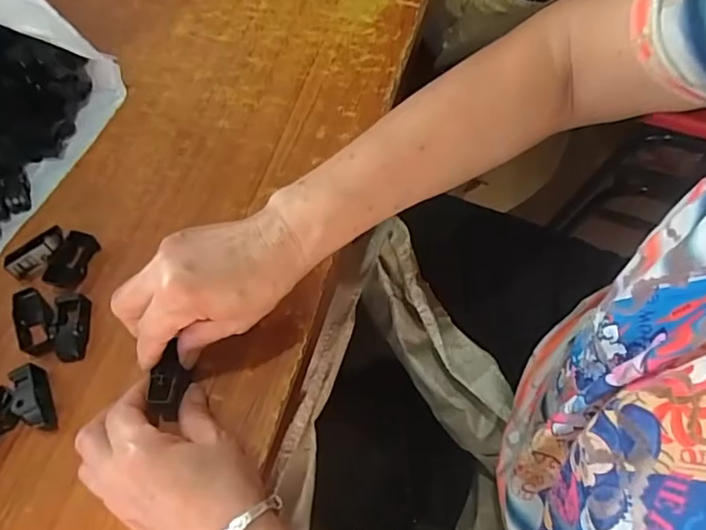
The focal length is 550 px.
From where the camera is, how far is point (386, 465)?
79.8 centimetres

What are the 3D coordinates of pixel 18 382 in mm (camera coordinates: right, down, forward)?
(-243, 85, 394)

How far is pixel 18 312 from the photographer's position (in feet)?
1.406

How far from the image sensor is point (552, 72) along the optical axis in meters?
0.342

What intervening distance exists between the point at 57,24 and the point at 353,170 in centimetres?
31.8

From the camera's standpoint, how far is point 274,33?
22.38 inches

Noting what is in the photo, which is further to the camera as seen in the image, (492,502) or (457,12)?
(457,12)

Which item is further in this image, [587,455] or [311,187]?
[311,187]

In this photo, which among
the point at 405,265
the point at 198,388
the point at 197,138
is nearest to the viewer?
the point at 198,388

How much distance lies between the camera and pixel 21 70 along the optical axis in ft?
1.648

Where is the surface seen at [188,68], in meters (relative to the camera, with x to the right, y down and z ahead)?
(-0.168, -0.201, 0.556)

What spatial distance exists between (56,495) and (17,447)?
4.7cm

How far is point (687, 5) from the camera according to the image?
0.863 feet

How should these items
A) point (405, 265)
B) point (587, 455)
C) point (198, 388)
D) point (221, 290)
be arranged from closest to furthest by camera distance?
point (587, 455) < point (221, 290) < point (198, 388) < point (405, 265)

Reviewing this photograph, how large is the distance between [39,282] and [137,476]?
0.203 meters

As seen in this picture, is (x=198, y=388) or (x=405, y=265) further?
(x=405, y=265)

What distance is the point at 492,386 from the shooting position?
1.774 feet

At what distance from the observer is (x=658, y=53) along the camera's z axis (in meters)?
0.283

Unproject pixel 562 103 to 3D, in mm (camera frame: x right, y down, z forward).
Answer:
(137, -105, 360)

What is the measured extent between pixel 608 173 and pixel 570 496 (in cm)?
62.3

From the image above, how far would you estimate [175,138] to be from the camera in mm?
516

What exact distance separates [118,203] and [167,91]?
0.134 meters

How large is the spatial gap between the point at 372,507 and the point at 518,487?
0.429 m
